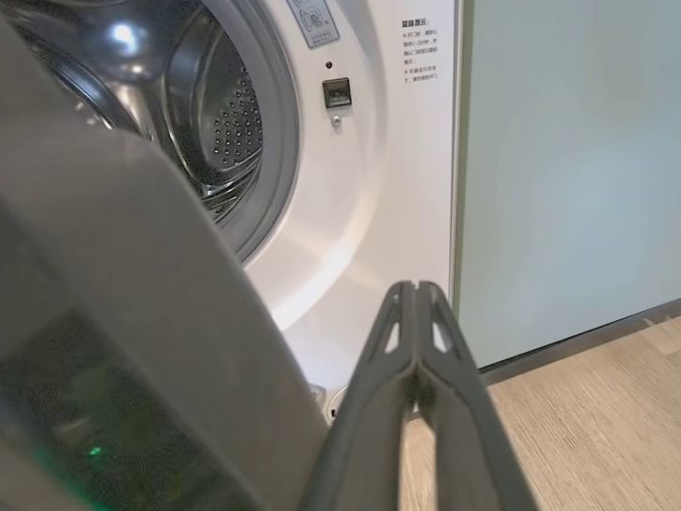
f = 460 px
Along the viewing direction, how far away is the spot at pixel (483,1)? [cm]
32.8 centimeters
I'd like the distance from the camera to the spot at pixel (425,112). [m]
0.373 meters
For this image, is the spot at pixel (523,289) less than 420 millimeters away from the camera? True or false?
false
